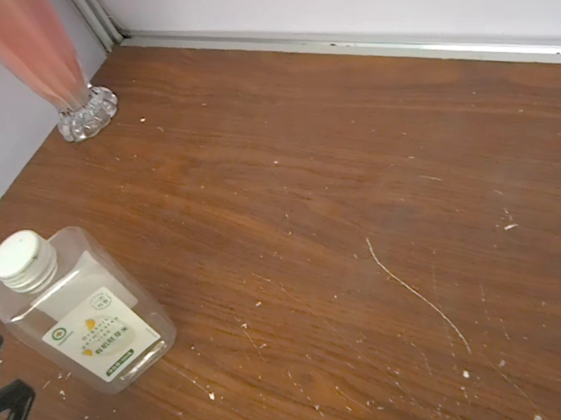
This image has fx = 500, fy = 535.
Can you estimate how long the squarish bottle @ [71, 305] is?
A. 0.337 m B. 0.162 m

B. 0.162 m

